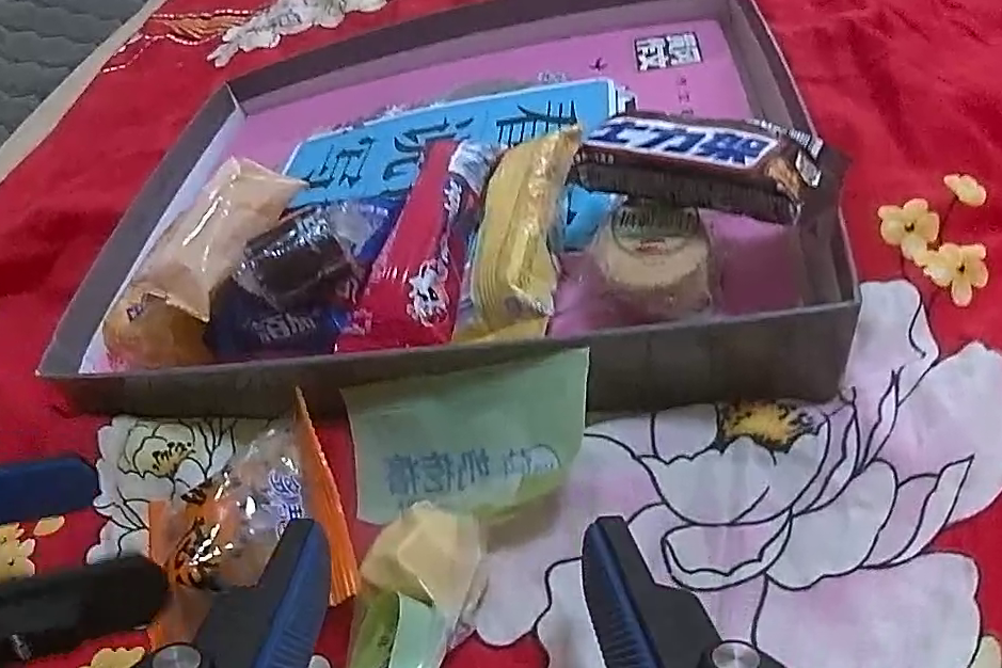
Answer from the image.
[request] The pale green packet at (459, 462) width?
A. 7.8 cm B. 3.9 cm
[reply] B.
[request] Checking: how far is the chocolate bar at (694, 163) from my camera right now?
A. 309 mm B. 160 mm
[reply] B.
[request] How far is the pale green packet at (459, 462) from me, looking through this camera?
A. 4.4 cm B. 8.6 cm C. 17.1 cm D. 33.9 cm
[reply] C.
